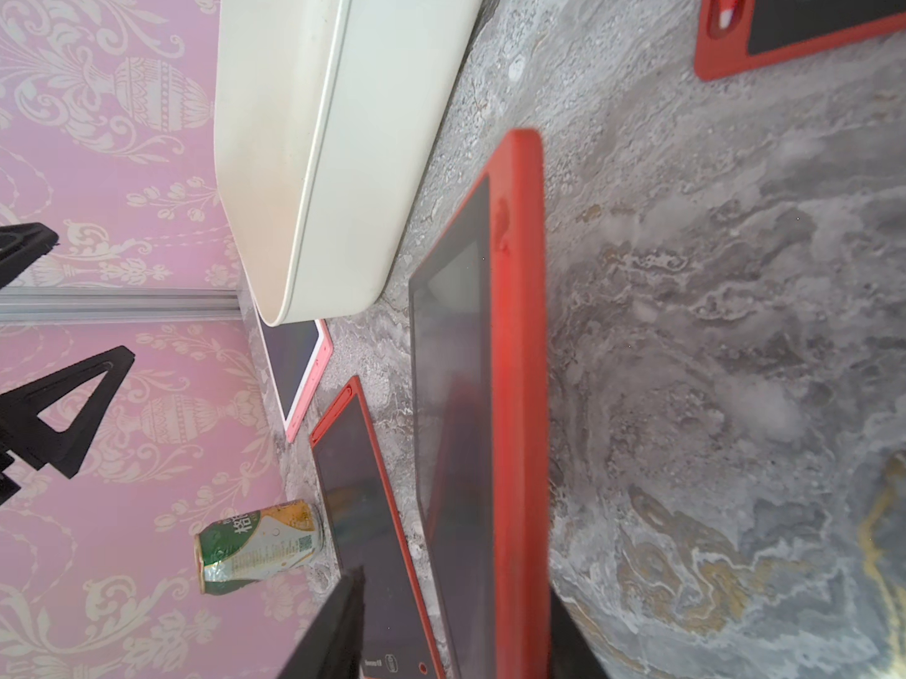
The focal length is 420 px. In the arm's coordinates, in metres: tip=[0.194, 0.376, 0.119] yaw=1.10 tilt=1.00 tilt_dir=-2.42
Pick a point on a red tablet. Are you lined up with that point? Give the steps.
Red tablet: pixel (786, 24)
Spot straight below the gripper: (676, 477)
Offset right in the picture ≈ 0.019 m
Offset up in the picture ≈ 0.134 m
Picture right, in the arm's axes = (cos(yaw), sin(yaw)) = (cos(1.10), sin(1.10)) = (0.454, 0.891)
Picture up, in the arm's axes = (-sin(yaw), cos(yaw)) = (-0.891, 0.454)
Move = offset right × picture right + offset up × picture up = 0.019 × (0.454, 0.891) + 0.134 × (-0.891, 0.454) = (-0.111, 0.078) m
Target = tip + move = (0.194, 0.376) + (-0.111, 0.078) = (0.083, 0.454) m
Length of the move = √((-0.111)² + 0.078²) = 0.136 m
Lined up (within 0.02 m)? 0.136 ≥ 0.02, so no
